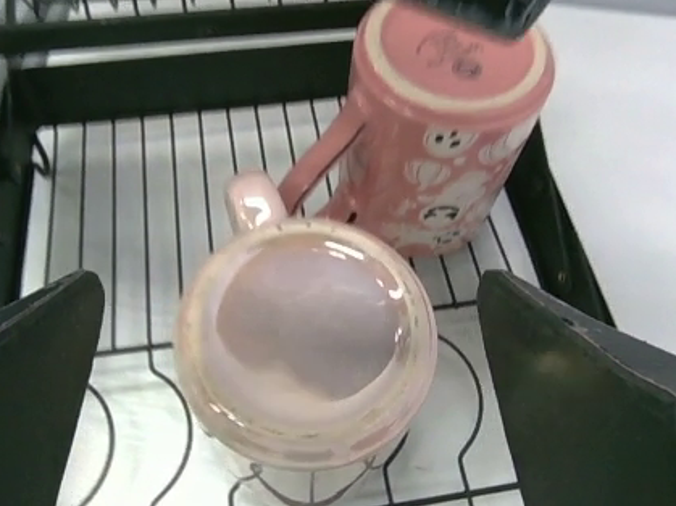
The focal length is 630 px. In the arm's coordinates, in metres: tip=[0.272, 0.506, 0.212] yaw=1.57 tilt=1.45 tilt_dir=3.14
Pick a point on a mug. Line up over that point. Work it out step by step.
Mug: pixel (428, 132)
Spot straight below the gripper: (288, 287)
Error right in the picture ≈ 0.058 m
Error up in the picture ≈ 0.101 m
Picture right, in the arm's axes = (cos(yaw), sin(yaw)) = (cos(1.57), sin(1.57)) = (0.001, 1.000)
Picture up, in the arm's axes = (-sin(yaw), cos(yaw)) = (-1.000, 0.001)
Move = error right × picture right + error up × picture up = 0.058 × (0.001, 1.000) + 0.101 × (-1.000, 0.001) = (-0.101, 0.058) m
Target = tip + move = (0.272, 0.506) + (-0.101, 0.058) = (0.171, 0.564) m
Length of the move = √((-0.101)² + 0.058²) = 0.116 m
Lined up already (within 0.02 m)? 0.116 ≥ 0.02, so no
